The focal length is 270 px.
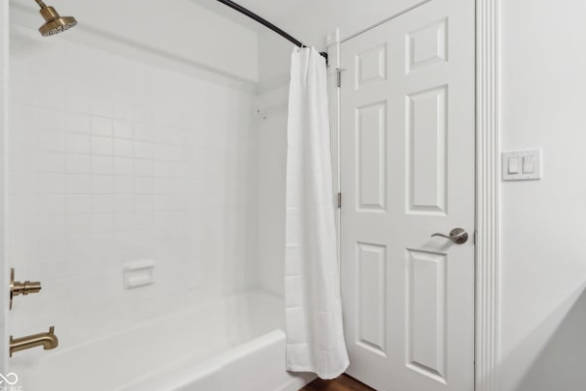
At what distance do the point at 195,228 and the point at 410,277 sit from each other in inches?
53.4

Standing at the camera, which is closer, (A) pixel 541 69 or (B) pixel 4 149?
(B) pixel 4 149

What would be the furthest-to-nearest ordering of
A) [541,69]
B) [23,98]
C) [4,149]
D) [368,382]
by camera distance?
[368,382], [23,98], [541,69], [4,149]

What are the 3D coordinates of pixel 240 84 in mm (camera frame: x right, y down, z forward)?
(-405, -859, 2090)

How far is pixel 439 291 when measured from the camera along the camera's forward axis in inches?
49.5

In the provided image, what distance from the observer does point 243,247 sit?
2119 millimetres

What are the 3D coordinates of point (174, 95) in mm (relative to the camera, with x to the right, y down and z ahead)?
(-773, -653, 1746)

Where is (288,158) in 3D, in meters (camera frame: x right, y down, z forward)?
(-0.03, -0.20, 1.49)

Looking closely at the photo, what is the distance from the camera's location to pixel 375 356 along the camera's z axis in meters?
1.48

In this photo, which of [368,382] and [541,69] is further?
[368,382]

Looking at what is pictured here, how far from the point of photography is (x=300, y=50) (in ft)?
5.05

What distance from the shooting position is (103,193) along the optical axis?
1481 millimetres

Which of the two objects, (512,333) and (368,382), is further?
(368,382)

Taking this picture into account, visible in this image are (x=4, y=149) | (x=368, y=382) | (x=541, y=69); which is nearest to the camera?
(x=4, y=149)

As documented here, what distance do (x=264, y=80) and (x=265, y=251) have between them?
133cm

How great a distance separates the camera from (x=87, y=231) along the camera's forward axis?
1.44m

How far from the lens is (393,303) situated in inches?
55.1

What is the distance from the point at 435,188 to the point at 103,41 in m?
1.89

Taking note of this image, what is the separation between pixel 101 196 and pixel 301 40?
1554 millimetres

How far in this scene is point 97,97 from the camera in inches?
57.0

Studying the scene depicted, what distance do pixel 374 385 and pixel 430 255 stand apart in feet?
2.60

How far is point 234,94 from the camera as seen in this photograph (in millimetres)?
2054

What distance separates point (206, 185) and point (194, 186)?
0.28ft
